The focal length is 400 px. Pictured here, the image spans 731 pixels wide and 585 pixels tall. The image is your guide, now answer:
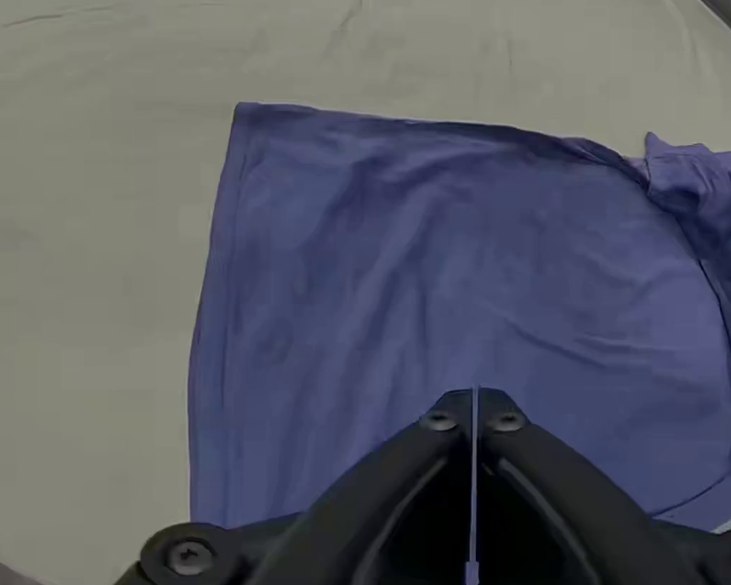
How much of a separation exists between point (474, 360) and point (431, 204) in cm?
12.2

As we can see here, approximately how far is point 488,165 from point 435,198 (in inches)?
2.49

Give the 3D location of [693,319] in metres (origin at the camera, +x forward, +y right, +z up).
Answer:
(0.271, 0.278, -0.037)

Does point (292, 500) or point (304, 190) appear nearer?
point (292, 500)

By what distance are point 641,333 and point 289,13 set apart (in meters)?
0.48

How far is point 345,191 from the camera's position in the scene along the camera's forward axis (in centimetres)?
29.7

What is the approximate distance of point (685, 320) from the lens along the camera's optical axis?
0.890 ft

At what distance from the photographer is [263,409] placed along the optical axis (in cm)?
23.4

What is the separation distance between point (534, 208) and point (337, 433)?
228mm

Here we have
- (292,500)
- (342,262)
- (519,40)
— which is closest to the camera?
(292,500)

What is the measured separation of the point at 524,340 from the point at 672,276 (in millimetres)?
169

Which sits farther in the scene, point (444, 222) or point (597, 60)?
point (597, 60)

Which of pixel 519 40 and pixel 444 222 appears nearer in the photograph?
pixel 444 222

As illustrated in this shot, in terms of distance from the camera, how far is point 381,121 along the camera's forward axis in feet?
1.08

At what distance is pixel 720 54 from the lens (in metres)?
0.55

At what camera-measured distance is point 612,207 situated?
0.31m

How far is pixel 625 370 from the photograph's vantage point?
0.25 meters

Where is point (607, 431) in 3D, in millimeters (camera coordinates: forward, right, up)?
(238, 158, -104)

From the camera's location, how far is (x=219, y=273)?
0.26 meters

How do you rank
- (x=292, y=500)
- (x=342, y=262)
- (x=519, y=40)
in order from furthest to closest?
(x=519, y=40)
(x=342, y=262)
(x=292, y=500)

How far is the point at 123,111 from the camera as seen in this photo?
310 mm

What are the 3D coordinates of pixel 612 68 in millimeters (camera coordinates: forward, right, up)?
(419, 329, 304)

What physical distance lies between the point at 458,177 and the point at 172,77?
0.29 metres
